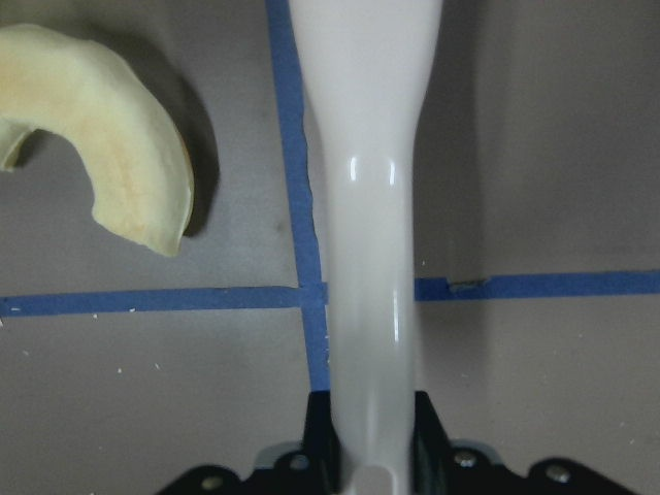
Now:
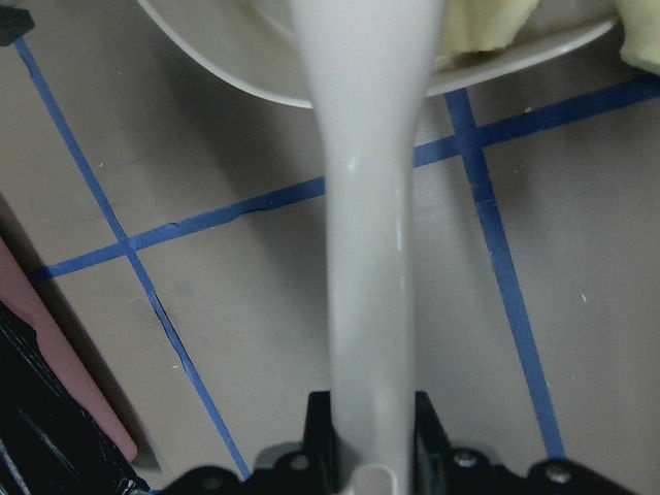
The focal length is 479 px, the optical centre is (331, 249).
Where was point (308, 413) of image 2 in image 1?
on the gripper
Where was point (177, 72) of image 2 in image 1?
out of view
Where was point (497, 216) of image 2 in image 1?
out of view
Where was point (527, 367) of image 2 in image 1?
out of view
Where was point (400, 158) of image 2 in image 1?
moved
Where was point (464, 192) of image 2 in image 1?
out of view
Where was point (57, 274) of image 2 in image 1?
out of view
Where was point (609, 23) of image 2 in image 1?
out of view
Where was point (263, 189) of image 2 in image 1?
out of view
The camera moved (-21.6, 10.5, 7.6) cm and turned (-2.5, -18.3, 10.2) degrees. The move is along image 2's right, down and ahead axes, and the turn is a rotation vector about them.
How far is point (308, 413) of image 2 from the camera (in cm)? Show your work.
Same point in image 1: it moves with the camera, so can't triangulate
Depth ≈ 14.2 cm
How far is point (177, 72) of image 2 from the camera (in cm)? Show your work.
Same point in image 1: out of view, so can't triangulate
Depth ≈ 26.2 cm
